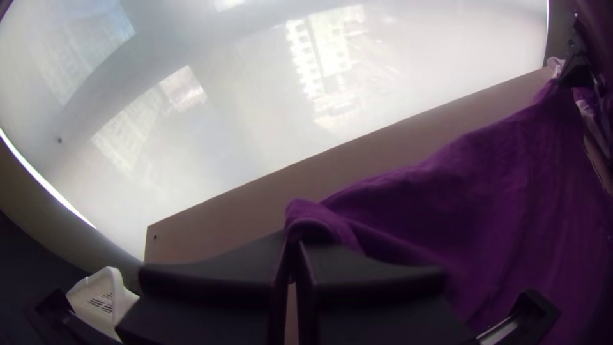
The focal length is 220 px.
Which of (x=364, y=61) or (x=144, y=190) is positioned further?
(x=144, y=190)

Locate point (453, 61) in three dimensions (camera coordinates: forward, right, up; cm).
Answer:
(35.4, 37.7, 26.7)

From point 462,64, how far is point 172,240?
686 millimetres

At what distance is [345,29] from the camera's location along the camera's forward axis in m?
0.302

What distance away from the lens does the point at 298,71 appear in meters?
0.344

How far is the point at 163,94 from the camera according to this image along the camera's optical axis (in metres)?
0.311

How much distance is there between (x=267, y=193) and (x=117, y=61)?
1.091 ft

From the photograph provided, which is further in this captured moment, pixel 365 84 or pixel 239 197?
pixel 365 84

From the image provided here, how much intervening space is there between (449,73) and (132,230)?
3.097 ft

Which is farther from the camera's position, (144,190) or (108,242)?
(108,242)

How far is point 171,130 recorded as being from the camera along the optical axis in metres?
0.362

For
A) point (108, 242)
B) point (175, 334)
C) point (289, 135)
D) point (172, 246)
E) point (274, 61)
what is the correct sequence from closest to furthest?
point (175, 334) → point (172, 246) → point (274, 61) → point (289, 135) → point (108, 242)

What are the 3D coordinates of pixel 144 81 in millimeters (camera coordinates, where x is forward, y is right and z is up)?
(284, -245, 160)

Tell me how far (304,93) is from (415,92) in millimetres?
248

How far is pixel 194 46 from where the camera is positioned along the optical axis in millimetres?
274

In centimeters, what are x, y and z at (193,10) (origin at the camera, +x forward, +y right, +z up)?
(23.2, -14.4, 24.4)

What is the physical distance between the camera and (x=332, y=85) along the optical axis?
1.222 ft

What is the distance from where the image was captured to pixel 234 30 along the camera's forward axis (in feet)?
0.899

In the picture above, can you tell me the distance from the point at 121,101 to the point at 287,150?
13.55 inches

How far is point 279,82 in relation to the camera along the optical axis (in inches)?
13.85

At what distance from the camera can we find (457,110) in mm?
243

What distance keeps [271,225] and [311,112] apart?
25.1 centimetres

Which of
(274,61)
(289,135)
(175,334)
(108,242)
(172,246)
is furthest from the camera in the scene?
(108,242)
